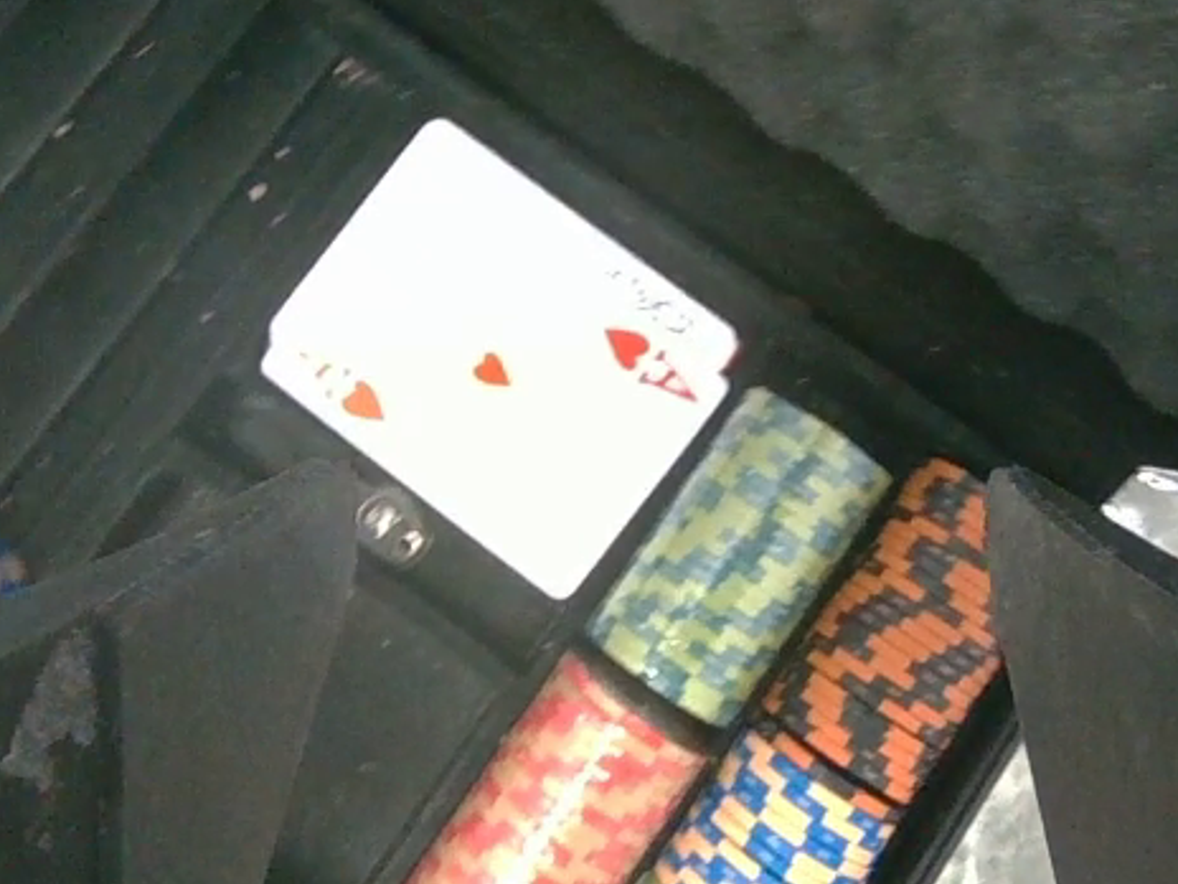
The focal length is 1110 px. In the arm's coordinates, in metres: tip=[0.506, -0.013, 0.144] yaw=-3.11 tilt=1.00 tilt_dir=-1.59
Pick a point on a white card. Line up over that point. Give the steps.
White card: at (486, 344)
Where the gripper would land: (651, 490)
Gap right in the image ≈ -0.039 m
Gap up in the image ≈ 0.033 m
Image right, in the arm's axes = (cos(yaw), sin(yaw)) = (cos(-3.11), sin(-3.11)) = (-1.000, -0.032)
Image up, in the arm's axes = (-sin(yaw), cos(yaw)) = (0.032, -1.000)
Move = gap right × image right + gap up × image up = -0.039 × (-1.000, -0.032) + 0.033 × (0.032, -1.000) = (0.040, -0.032) m
Goal = tip + move = (0.506, -0.013) + (0.040, -0.032) = (0.546, -0.045) m
Distance to move = √(0.040² + (-0.032)²) = 0.051 m
Lined up already (within 0.02 m)? 0.051 ≥ 0.02, so no
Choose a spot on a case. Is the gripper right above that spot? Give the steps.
Case: at (1131, 176)
Where the gripper would land: (651, 490)
Gap right in the image ≈ 0.089 m
Gap up in the image ≈ 0.058 m
Image right, in the arm's axes = (cos(yaw), sin(yaw)) = (cos(-3.11), sin(-3.11)) = (-1.000, -0.032)
Image up, in the arm's axes = (-sin(yaw), cos(yaw)) = (0.032, -1.000)
Move = gap right × image right + gap up × image up = 0.089 × (-1.000, -0.032) + 0.058 × (0.032, -1.000) = (-0.087, -0.061) m
Goal = tip + move = (0.506, -0.013) + (-0.087, -0.061) = (0.419, -0.074) m
Distance to move = √((-0.087)² + (-0.061)²) = 0.106 m
Lined up (within 0.02 m)? 0.106 ≥ 0.02, so no
